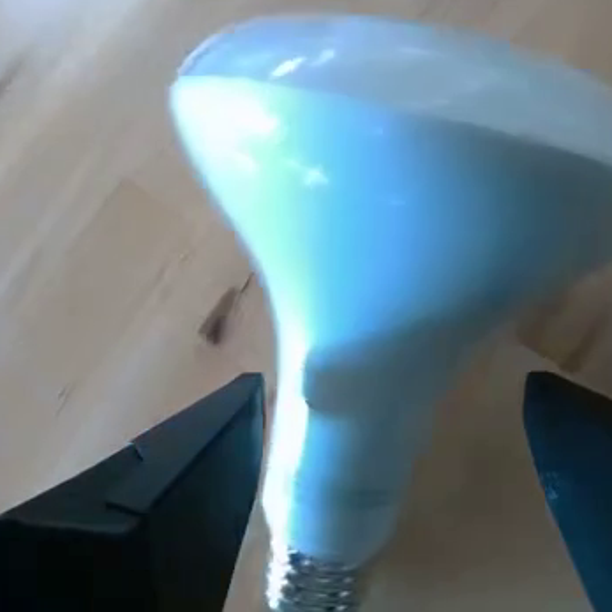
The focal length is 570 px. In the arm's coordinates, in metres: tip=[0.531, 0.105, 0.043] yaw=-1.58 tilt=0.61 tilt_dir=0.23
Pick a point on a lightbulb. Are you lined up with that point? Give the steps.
Lightbulb: at (403, 260)
Where the gripper would land if lowered straight down: (403, 398)
Offset right in the image ≈ 0.003 m
Offset up in the image ≈ 0.017 m
Image right, in the arm's axes = (cos(yaw), sin(yaw)) = (cos(-1.58), sin(-1.58)) = (-0.009, -1.000)
Image up, in the arm's axes = (-sin(yaw), cos(yaw)) = (1.000, -0.009)
Move = offset right * image right + offset up * image up = 0.003 * (-0.009, -1.000) + 0.017 * (1.000, -0.009) = (0.017, -0.003) m
Goal = tip + move = (0.531, 0.105) + (0.017, -0.003) = (0.548, 0.102) m
Distance to move = sqrt(0.017^2 + (-0.003)^2) = 0.017 m
Lined up (within 0.02 m)? 0.017 < 0.02, so yes
